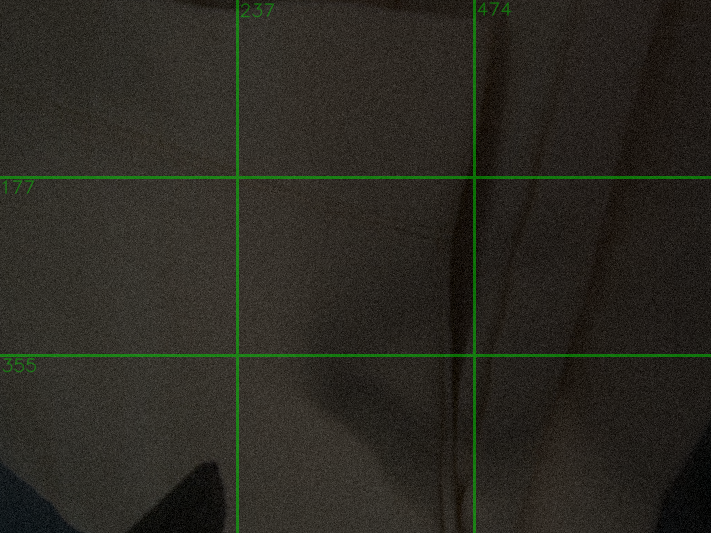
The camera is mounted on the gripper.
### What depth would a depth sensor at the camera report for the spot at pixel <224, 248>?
117mm or so.

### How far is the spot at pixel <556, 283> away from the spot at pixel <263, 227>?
The distance is about 64mm.

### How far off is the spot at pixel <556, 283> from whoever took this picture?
It's roughly 86mm from the lens.

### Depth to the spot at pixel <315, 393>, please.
112mm, roughly.

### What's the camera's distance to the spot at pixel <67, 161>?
147mm, roughly.

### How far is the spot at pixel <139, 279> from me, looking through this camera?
Maybe 138mm.

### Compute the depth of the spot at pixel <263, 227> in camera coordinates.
Estimated at 109mm.

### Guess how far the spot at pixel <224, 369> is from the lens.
About 126mm from the camera.

